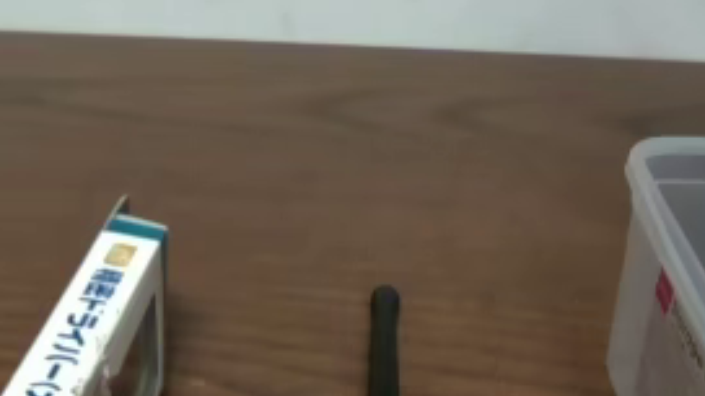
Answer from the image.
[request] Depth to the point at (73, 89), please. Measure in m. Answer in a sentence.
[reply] The point at (73, 89) has a depth from the camera of 0.544 m.
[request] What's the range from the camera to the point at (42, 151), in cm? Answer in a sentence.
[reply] The point at (42, 151) is at a depth of 48.0 cm.
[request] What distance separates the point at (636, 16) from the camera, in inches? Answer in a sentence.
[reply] The estimated depth of the point at (636, 16) from the camera is 23.0 in.
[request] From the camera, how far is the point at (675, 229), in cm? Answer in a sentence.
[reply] The distance between the lens and the point at (675, 229) is 25.4 cm.
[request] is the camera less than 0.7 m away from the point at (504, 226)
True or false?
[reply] True.
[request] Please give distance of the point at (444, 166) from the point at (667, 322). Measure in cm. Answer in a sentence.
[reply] The actual distance between the point at (444, 166) and the point at (667, 322) is close to 23.4 cm.
